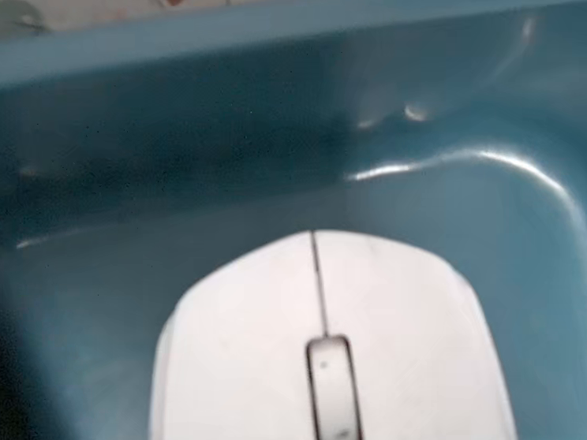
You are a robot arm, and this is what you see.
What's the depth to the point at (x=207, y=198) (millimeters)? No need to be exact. 131
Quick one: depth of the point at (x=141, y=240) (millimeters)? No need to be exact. 132
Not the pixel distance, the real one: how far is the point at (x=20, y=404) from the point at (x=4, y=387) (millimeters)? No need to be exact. 6
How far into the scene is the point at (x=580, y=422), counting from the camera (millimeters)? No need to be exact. 132
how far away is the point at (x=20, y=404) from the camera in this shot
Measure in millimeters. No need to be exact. 128
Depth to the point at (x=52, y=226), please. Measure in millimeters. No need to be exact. 130
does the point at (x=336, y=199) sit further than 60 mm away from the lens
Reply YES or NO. YES
